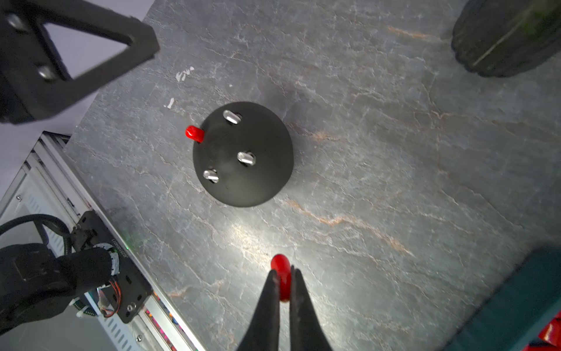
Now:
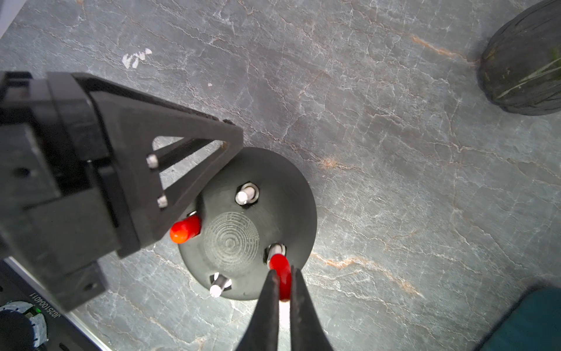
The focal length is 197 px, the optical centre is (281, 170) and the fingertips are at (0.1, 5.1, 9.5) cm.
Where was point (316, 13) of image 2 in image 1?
[307, 23]
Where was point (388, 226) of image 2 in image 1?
[374, 188]
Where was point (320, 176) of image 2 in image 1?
[313, 147]
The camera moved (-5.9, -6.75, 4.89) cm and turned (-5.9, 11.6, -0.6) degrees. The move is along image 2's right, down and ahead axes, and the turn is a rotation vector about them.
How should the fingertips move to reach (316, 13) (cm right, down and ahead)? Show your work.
Match in image 1: (307, 23)
Lens distortion: small
Corrected for the turn = (307, 23) rotated by (5.9, -11.6, 0.6) degrees = (269, -10)
Parallax in x = 269 - 316 = -47 px
Pixels from centre = 269 - 281 = -12 px
Depth = (focal length * move right - pixels from centre * move ahead) / parallax = (197 * (-5.9) - (-12) * 4.89) / (-47) = (-1162.3 - (-58.68)) / (-47) = -1103.62 / (-47) = 23.5 cm
Right of the camera ~ 4.2 cm
Down from the camera ~ -17.6 cm
From the fingertips = (right, down, depth) - fingertips = (4.2, -17.6, 23.5) - (0.1, 5.1, 9.5) = (4.1, -22.7, 14.0) cm
If I closed now, would that point be between the fingertips? no
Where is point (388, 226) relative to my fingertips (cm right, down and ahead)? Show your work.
Match in image 1: (374, 188)
Lens distortion: small
Corrected for the turn = (374, 188) rotated by (5.9, -11.6, 0.6) degrees = (329, 168)
Parallax in x = 329 - 388 = -59 px
Pixels from centre = 329 - 281 = 48 px
Depth = (focal length * move right - pixels from centre * move ahead) / parallax = (197 * (-5.9) - 48 * 4.89) / (-59) = (-1162.3 - 234.72) / (-59) = -1397.02 / (-59) = 23.7 cm
Right of the camera ~ 12.8 cm
Down from the camera ~ 6.3 cm
From the fingertips = (right, down, depth) - fingertips = (12.8, 6.3, 23.7) - (0.1, 5.1, 9.5) = (12.7, 1.2, 14.2) cm
If I closed now, would that point be between the fingertips? no
